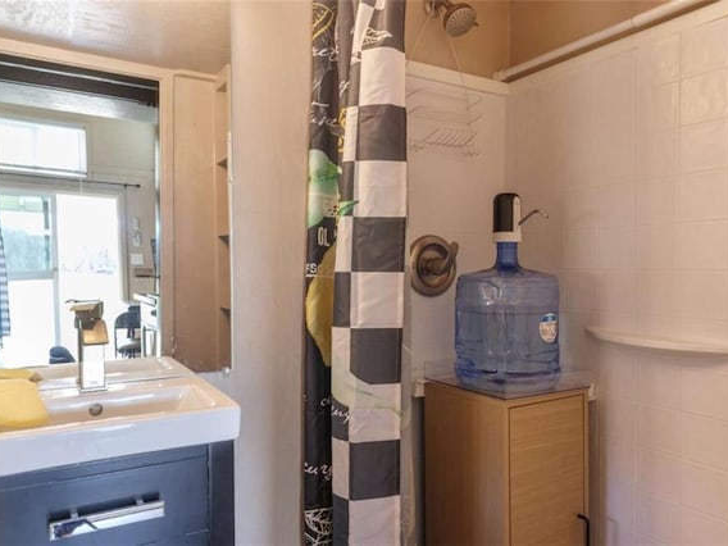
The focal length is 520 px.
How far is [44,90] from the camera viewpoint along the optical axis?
44.3 inches

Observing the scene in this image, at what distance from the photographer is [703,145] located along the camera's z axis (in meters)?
1.25

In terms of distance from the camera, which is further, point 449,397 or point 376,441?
point 449,397

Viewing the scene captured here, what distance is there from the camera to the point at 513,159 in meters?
1.76

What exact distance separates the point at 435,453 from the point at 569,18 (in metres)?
1.38

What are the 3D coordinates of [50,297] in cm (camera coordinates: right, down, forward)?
(-68, 5, 112)

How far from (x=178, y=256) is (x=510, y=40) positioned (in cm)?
135

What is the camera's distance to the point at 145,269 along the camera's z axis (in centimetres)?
122

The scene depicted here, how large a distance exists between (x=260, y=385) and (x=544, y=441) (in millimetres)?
738

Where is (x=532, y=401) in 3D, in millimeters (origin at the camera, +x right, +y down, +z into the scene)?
(419, 320, 1284)

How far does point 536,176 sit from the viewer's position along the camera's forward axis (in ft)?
5.51

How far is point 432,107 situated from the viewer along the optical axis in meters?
1.62

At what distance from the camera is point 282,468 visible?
1375mm

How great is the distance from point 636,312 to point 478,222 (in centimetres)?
56

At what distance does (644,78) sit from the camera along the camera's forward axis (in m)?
1.38

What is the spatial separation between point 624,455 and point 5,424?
1450 mm

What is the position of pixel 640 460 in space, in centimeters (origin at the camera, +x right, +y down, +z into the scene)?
(74, 50, 138)

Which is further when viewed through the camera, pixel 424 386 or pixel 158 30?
pixel 424 386

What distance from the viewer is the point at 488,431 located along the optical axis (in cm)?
128

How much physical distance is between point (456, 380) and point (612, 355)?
438 mm
